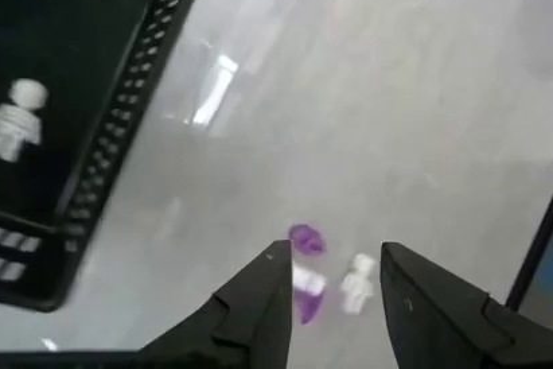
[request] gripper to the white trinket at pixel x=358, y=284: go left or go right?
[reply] right
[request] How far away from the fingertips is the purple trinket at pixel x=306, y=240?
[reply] 14.3 cm
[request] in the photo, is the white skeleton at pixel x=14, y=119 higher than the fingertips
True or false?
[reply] true
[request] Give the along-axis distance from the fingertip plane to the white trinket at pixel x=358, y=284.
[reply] 13.3 cm
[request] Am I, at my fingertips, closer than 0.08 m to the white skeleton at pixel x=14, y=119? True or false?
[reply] false
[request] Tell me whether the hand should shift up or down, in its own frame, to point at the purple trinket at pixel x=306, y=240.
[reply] down
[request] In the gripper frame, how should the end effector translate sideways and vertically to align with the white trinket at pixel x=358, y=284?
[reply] right by 2.6 cm, down by 9.3 cm
